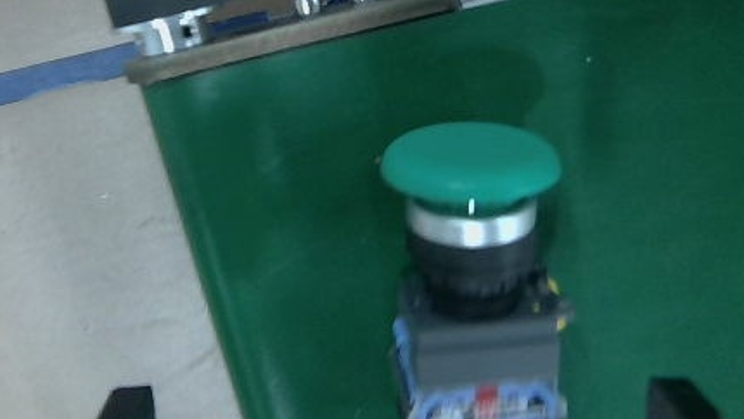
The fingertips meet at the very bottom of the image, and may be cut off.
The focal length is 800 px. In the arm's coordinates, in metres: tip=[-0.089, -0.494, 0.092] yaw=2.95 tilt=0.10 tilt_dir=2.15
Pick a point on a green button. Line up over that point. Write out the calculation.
Green button: at (455, 165)
Spot straight below the gripper: (369, 307)
Gap right in the image ≈ 0.019 m
Gap up in the image ≈ 0.040 m
Image right, in the arm's axes = (cos(yaw), sin(yaw)) = (cos(2.95), sin(2.95)) = (-0.982, 0.190)
Image up, in the arm's axes = (-sin(yaw), cos(yaw)) = (-0.190, -0.982)
Move = gap right × image right + gap up × image up = 0.019 × (-0.982, 0.190) + 0.040 × (-0.190, -0.982) = (-0.026, -0.036) m
Goal = tip + move = (-0.089, -0.494) + (-0.026, -0.036) = (-0.115, -0.530) m
Length of the move = √((-0.026)² + (-0.036)²) = 0.044 m
Lined up to begin with (within 0.02 m)? 0.044 ≥ 0.02, so no
